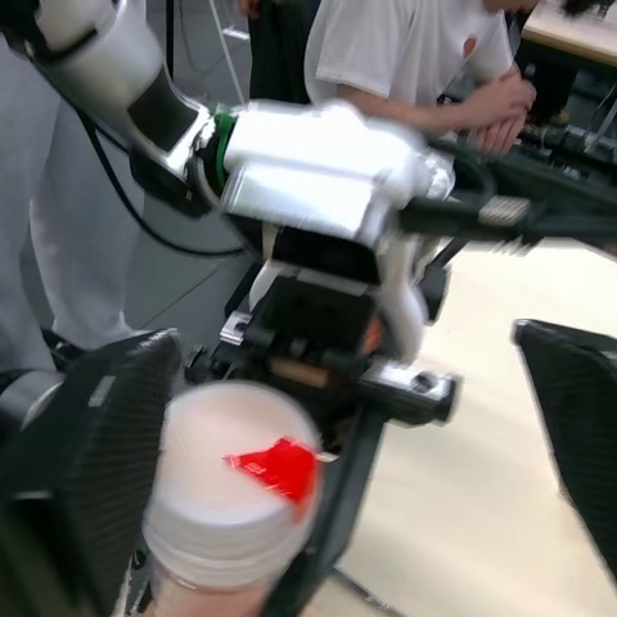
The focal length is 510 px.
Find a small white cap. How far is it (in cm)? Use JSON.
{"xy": [219, 530], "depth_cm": 9.8}
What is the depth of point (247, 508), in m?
0.100
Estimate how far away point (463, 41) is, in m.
0.908
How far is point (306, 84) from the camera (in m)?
0.944
